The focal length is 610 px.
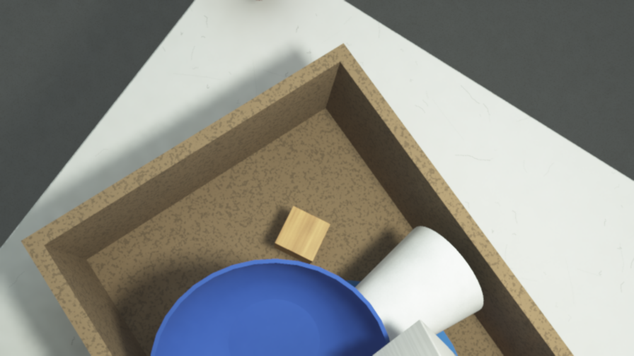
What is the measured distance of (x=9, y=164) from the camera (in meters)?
1.191

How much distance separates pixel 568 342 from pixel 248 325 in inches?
12.77

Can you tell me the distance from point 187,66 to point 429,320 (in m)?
0.349

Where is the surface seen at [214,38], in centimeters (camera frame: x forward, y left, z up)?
(63.9, 10.7, 14.6)

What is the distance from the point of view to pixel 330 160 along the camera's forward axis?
61.8 cm

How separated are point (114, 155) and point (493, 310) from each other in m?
0.386

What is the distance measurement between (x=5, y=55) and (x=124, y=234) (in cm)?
85.4

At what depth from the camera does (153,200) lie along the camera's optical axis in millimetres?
540

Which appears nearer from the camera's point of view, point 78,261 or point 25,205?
point 78,261

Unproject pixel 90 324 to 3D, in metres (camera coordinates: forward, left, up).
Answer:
(0.452, 0.167, -0.108)

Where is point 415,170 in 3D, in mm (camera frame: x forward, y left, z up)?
(510, -82, 6)

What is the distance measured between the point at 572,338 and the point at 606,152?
827 millimetres

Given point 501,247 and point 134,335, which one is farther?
point 501,247

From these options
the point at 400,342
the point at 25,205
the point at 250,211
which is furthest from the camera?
the point at 25,205

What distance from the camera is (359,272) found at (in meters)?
0.595

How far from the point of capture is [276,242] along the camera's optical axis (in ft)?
1.826

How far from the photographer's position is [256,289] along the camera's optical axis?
48.4 cm

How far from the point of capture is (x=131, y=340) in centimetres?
54.1

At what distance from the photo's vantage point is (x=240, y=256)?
0.588 metres

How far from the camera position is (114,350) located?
46.4 centimetres

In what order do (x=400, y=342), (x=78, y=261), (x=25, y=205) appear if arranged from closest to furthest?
(x=400, y=342) → (x=78, y=261) → (x=25, y=205)

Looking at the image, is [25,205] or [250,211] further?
[25,205]

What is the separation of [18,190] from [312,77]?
0.888 m
